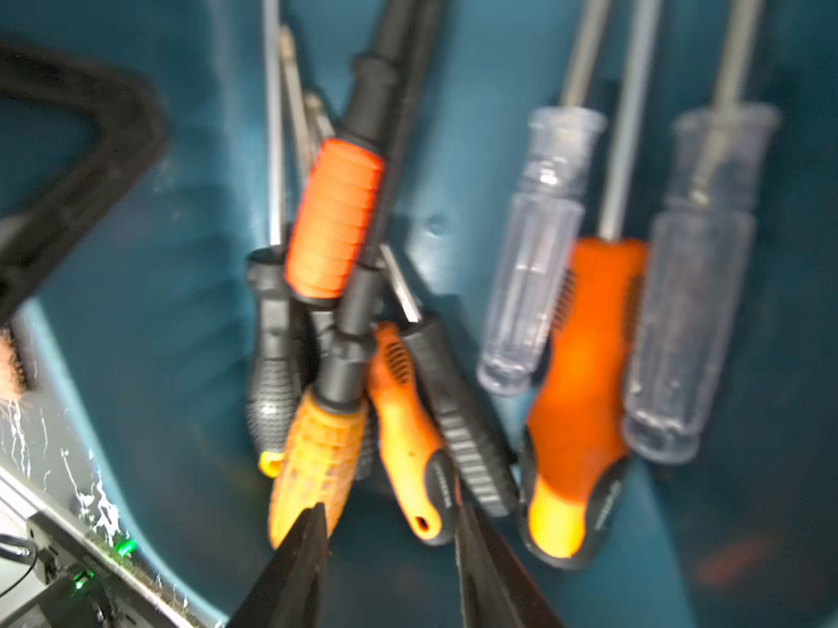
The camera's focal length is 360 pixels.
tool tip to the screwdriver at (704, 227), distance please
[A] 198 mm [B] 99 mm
B
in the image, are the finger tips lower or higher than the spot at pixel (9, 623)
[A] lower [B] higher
B
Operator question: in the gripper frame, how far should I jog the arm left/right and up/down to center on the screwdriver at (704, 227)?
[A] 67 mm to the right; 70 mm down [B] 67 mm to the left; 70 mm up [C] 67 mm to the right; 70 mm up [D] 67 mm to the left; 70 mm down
C
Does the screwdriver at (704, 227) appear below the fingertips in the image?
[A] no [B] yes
A
